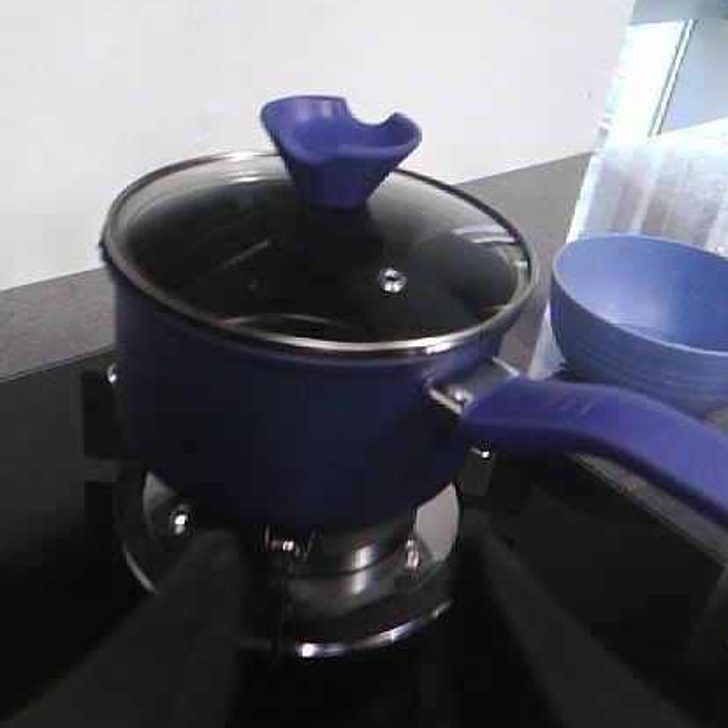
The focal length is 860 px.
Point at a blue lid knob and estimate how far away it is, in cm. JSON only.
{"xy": [338, 155], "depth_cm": 30.0}
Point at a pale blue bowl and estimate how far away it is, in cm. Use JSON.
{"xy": [665, 320], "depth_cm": 58.6}
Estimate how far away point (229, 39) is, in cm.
57.8
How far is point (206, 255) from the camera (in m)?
0.312
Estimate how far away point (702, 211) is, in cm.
82.6
